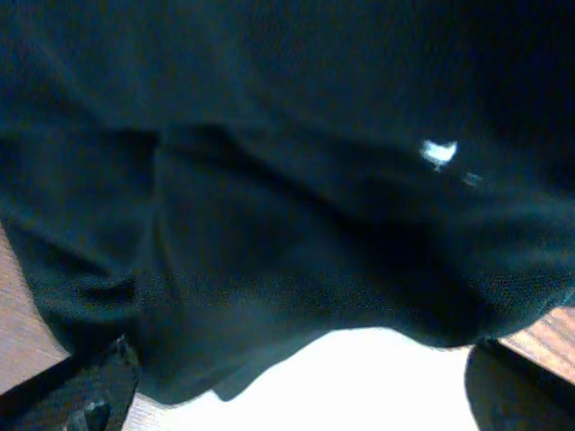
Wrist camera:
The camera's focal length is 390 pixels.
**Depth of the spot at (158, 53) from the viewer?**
90 millimetres.

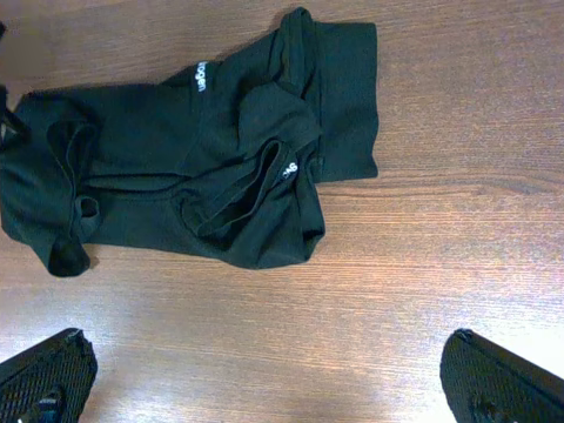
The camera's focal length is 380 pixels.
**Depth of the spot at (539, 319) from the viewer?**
364 millimetres.

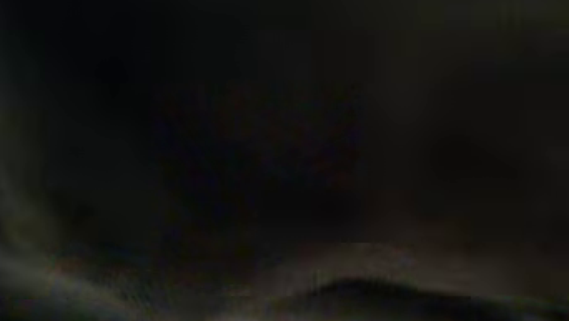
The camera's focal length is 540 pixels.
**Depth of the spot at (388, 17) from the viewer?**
90 millimetres.

